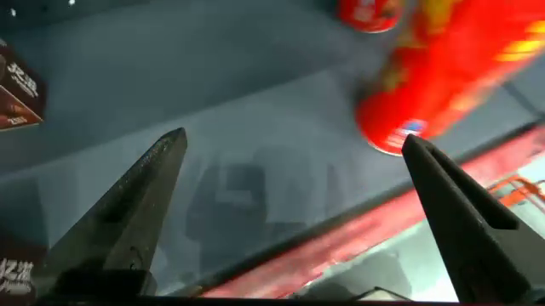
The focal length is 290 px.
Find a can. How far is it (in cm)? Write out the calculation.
Pixel: (371, 15)
Edges: (339, 16), (399, 16)
Apparent size = 399 - 339 = 60 px
Physical size ≈ 6.1 cm
Depth = focal length × physical size / apparent size = 290 × 6.1 / 60 = 29.5 cm
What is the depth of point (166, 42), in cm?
28.1
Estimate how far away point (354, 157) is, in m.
0.232
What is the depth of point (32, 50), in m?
0.265
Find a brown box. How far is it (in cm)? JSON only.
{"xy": [21, 84], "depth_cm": 21.9}
